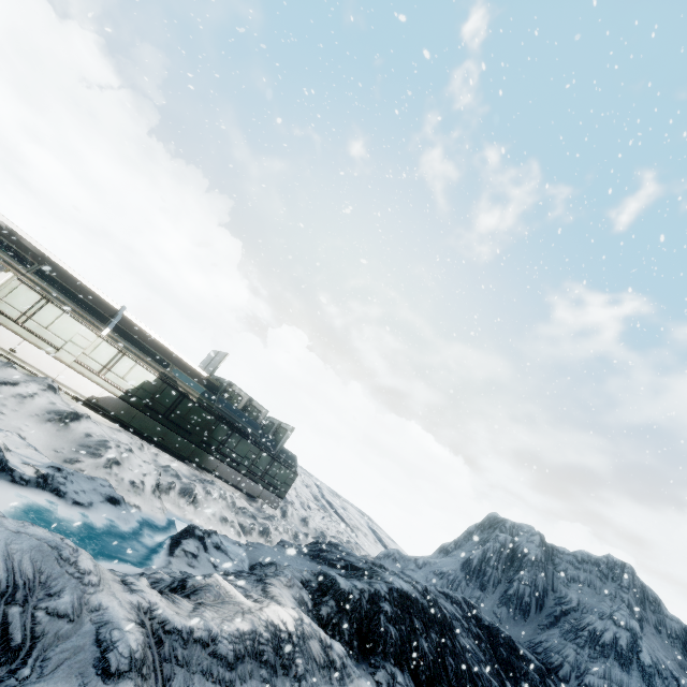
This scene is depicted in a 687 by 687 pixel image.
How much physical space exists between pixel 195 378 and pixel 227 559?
11.5 metres

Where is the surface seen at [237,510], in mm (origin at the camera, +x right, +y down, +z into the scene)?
(-5396, 8519, 17531)

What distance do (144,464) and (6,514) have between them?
644 cm

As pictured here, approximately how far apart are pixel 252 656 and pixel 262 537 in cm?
1339

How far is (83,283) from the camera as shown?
17.7 m

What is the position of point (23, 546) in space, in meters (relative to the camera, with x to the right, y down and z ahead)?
(-3.29, 2.09, 3.52)

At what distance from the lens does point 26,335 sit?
46.8 feet

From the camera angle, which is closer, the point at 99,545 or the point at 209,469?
the point at 99,545

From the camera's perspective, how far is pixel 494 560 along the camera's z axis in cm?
2752

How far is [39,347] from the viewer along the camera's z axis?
14523 mm

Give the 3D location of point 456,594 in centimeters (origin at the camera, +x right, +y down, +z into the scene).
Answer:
(649, 1437, 1969)

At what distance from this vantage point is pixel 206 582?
18.7 ft

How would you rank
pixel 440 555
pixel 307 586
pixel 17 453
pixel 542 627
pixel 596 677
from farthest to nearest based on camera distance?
1. pixel 440 555
2. pixel 542 627
3. pixel 596 677
4. pixel 307 586
5. pixel 17 453

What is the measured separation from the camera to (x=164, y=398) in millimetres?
17719

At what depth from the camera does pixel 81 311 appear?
15805mm

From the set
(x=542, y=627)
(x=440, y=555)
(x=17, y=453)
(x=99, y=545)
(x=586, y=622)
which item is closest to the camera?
(x=99, y=545)

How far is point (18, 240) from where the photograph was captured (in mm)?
15781

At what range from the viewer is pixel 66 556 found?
12.2ft

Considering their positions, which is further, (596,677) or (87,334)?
(596,677)

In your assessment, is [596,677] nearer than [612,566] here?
Yes

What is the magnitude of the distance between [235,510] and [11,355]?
11.7 meters

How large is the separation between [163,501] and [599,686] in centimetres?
2436

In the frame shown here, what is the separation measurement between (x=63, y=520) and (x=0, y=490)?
1.45 m
